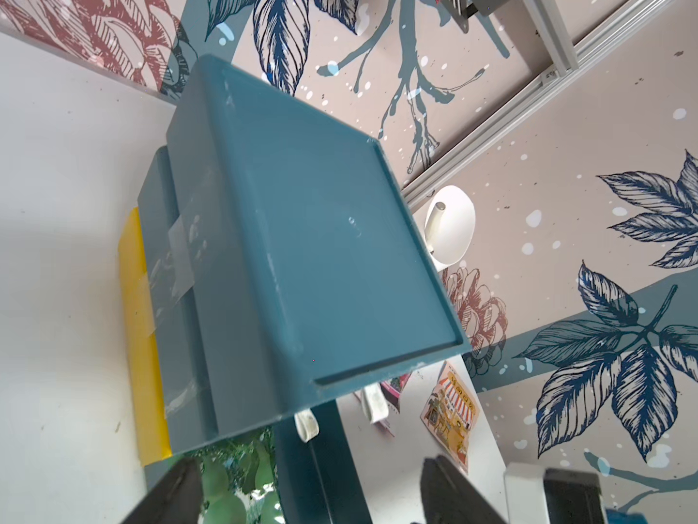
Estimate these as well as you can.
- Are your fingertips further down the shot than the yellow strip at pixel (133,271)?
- Yes.
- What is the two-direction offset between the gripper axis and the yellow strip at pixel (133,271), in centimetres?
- Left: 15.9 centimetres, down: 3.3 centimetres.
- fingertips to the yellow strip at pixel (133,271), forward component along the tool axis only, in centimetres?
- Approx. 20.0 centimetres.
